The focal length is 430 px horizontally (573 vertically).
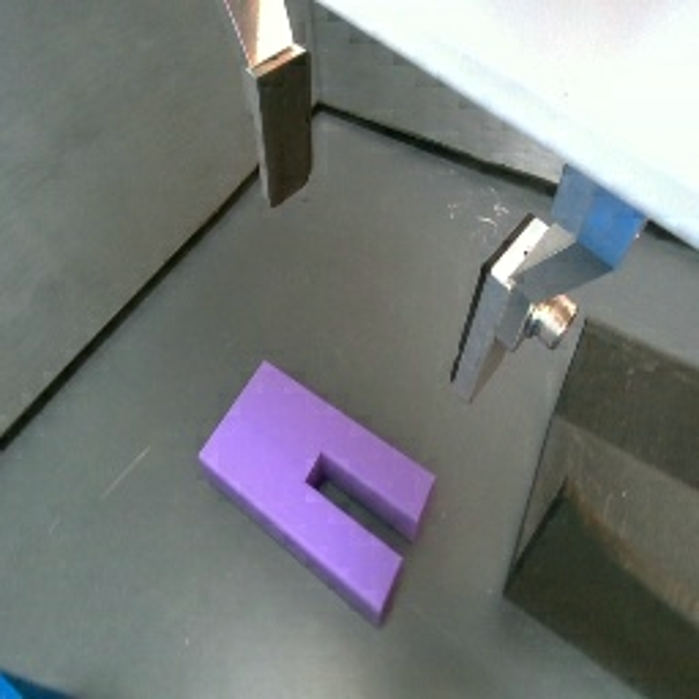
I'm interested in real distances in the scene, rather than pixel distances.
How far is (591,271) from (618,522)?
0.444 ft

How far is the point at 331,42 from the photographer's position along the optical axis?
380mm

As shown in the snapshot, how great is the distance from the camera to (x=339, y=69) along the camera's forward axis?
378 mm

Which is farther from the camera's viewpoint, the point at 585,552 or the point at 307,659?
the point at 307,659

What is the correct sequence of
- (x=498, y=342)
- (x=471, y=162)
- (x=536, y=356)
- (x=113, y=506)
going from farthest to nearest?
(x=471, y=162) → (x=536, y=356) → (x=113, y=506) → (x=498, y=342)

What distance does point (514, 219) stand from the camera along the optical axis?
0.306 metres

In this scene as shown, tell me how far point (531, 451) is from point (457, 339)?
0.211ft

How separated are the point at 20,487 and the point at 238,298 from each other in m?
0.142

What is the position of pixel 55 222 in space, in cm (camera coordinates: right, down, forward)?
(-17.0, -5.8, 25.2)

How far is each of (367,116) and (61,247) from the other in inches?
9.69

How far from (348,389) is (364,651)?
4.01 inches

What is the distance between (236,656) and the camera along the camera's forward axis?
17.9cm

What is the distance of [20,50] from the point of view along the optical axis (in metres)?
0.247

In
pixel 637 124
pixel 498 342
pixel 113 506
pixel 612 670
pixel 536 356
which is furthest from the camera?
pixel 536 356

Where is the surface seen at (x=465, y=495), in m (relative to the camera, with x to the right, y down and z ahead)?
(0.061, 0.053, 0.209)

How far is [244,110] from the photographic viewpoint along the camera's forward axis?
1.105 ft

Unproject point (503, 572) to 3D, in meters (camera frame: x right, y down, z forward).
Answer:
(0.073, 0.074, 0.190)

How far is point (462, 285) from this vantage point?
27.8 cm

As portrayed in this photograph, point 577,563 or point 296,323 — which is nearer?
point 577,563

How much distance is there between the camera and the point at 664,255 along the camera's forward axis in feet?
0.924

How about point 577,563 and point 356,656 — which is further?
point 356,656

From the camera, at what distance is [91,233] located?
0.264 meters

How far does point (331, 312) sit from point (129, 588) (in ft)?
0.512
